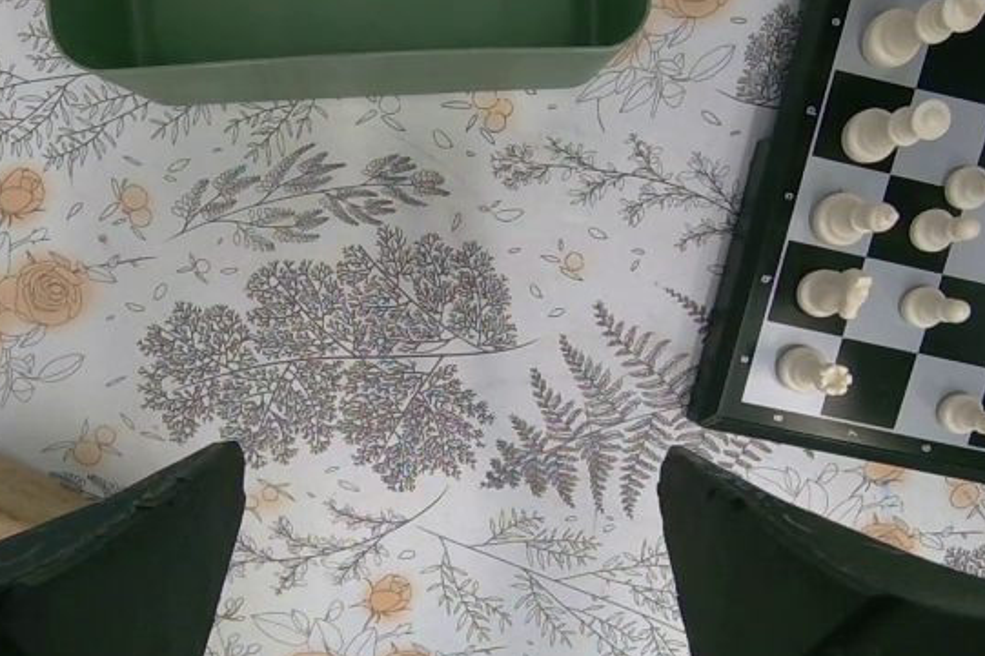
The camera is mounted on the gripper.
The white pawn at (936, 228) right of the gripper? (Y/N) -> Y
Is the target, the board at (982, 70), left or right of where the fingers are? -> Right
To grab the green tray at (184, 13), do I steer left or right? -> Left
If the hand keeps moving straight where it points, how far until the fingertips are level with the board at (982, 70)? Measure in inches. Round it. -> About 7 in
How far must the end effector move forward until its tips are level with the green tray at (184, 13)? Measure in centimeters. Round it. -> About 19 cm
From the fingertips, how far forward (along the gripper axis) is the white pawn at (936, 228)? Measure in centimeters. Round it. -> About 13 cm
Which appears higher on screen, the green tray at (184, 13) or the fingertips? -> The green tray at (184, 13)
